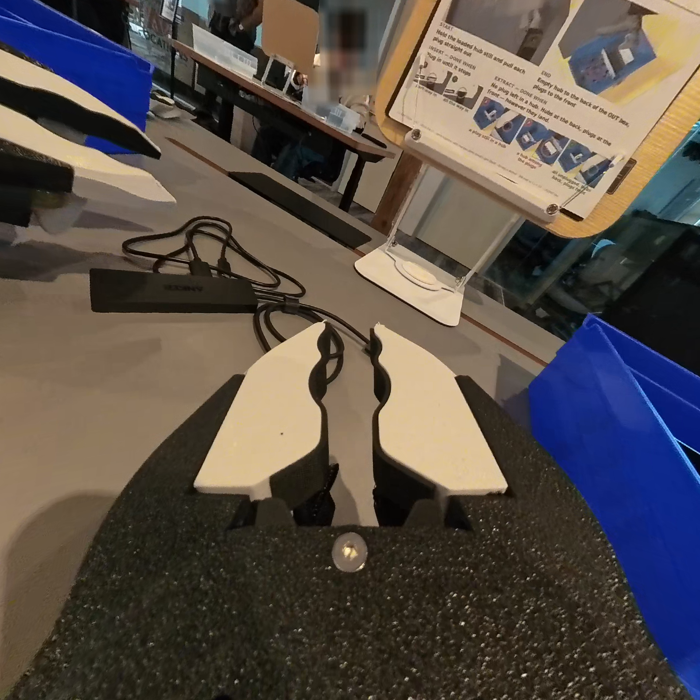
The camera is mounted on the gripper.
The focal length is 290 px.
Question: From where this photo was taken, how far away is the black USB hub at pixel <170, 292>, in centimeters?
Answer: approximately 21.5 cm

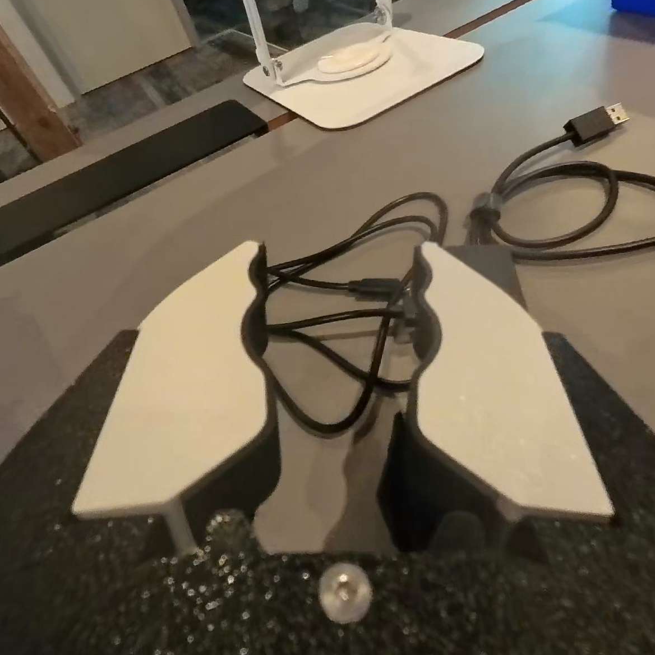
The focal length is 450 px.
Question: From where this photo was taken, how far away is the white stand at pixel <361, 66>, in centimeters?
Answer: approximately 39.9 cm

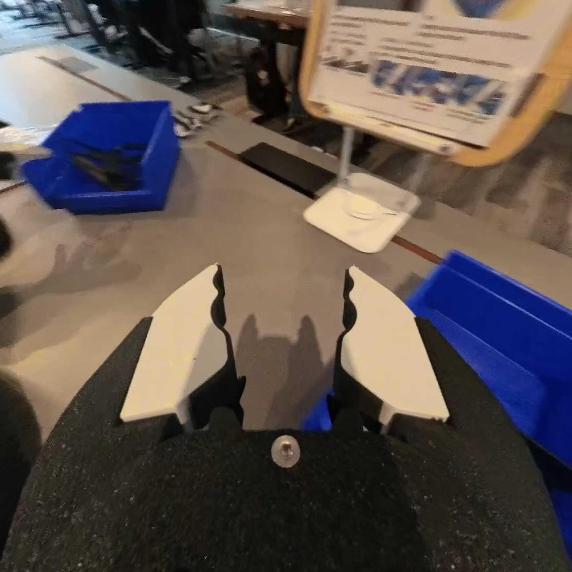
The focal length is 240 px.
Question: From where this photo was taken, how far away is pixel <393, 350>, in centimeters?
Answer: approximately 7.6 cm

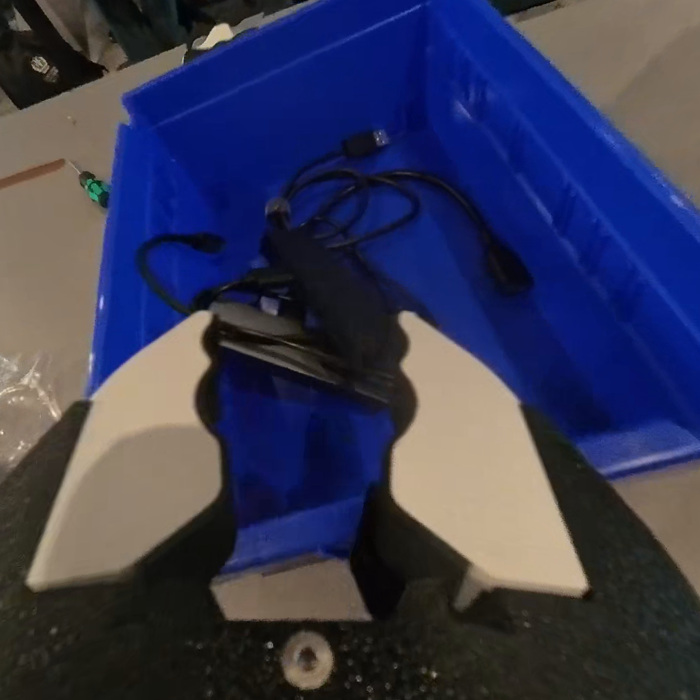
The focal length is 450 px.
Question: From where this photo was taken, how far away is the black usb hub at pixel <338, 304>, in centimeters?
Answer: approximately 22.0 cm

